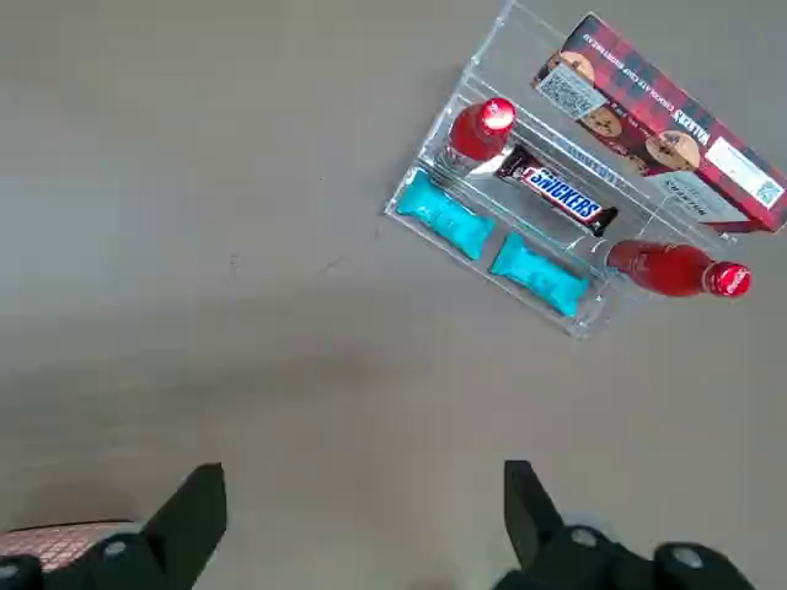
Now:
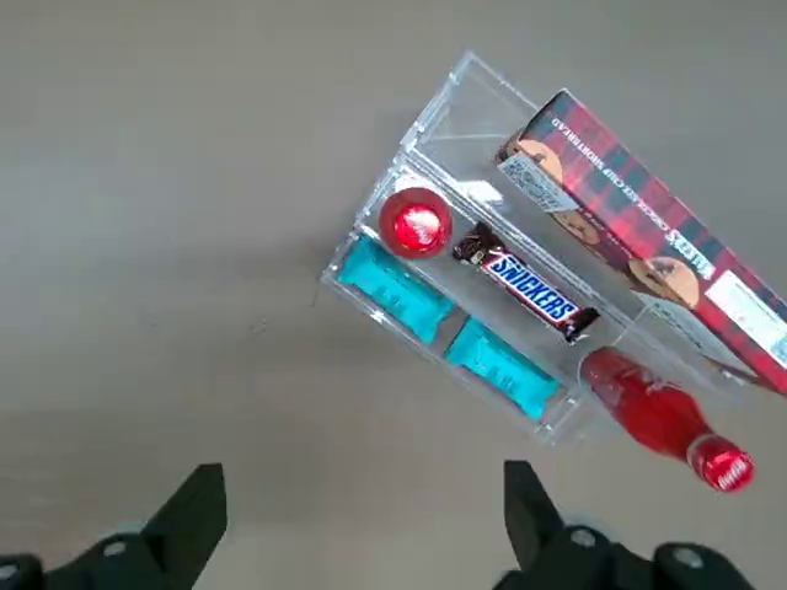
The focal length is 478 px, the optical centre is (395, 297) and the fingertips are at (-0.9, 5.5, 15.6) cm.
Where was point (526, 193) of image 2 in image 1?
[560, 106]
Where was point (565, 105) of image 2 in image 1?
[592, 24]
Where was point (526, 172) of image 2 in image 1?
[563, 83]
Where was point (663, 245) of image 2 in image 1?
[671, 122]
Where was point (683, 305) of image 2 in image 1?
[688, 169]
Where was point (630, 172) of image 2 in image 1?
[643, 70]
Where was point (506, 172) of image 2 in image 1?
[543, 90]
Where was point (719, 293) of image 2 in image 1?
[715, 154]
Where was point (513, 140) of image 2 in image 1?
[554, 56]
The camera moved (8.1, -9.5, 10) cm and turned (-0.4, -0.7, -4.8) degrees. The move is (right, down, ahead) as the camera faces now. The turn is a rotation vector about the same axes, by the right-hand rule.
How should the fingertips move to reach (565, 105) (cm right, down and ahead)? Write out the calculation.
Same point in image 1: (592, 24)
Lens distortion: small
Corrected for the turn = (592, 24) rotated by (0.4, 0.7, 4.8) degrees = (622, 36)
Parallax in y = 36 - 105 = -69 px
Pixels from centre = 36 - 297 = -261 px
Depth = (focal length × move down - pixels from centre × move ahead) / parallax = (478 × (-9.5) - (-261) × 10) / (-69) = (-4541 - (-2610)) / (-69) = -1931 / (-69) = 28.0 cm
Right of the camera ≈ 10.0 cm
Down from the camera ≈ -11.4 cm
From the fingertips = (right, down, depth) - fingertips = (10.0, -11.4, 28.0) - (-0.9, 5.5, 15.6) = (10.9, -16.9, 12.4) cm
Between the fingers? no
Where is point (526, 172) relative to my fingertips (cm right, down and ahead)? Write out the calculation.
Same point in image 1: (563, 83)
Lens distortion: small
Corrected for the turn = (563, 83) rotated by (0.4, 0.7, 4.8) degrees = (588, 93)
Parallax in y = 93 - 172 = -79 px
Pixels from centre = 93 - 297 = -204 px
Depth = (focal length × move down - pixels from centre × move ahead) / parallax = (478 × (-9.5) - (-204) × 10) / (-79) = (-4541 - (-2040)) / (-79) = -2501 / (-79) = 31.7 cm
Right of the camera = (x - centre x) × depth / focal length = (526 - 395) × 31.7 / 478 = 8.7 cm
Down from the camera = (y - centre y) × depth / focal length = (172 - 297) × 31.7 / 478 = -8.3 cm
From the fingertips = (right, down, depth) - fingertips = (8.7, -8.3, 31.7) - (-0.9, 5.5, 15.6) = (9.6, -13.8, 16.1) cm
Between the fingers? no
